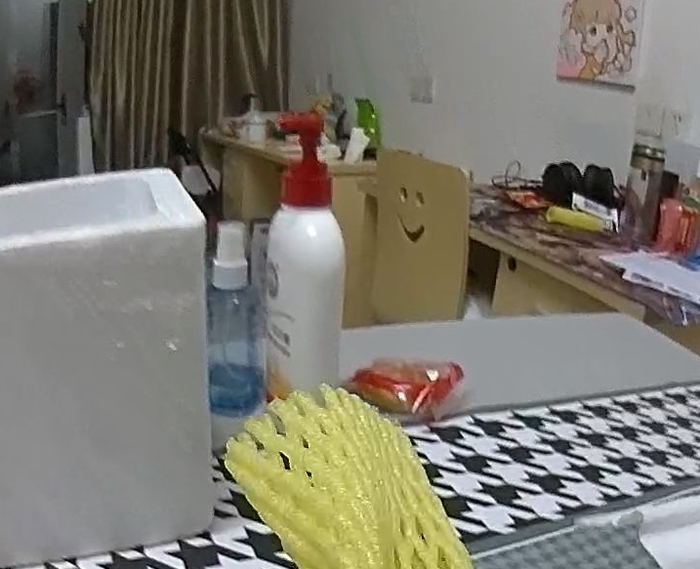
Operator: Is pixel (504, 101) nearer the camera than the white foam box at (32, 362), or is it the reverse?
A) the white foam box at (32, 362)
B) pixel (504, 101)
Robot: A
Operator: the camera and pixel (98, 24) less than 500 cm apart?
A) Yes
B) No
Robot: A
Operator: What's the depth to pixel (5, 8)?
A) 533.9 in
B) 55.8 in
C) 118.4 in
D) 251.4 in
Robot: C
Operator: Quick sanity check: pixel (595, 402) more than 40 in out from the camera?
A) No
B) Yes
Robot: A
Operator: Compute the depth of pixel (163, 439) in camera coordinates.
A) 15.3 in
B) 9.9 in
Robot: B
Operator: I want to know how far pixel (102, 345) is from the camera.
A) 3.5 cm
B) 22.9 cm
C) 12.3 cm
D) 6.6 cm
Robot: B
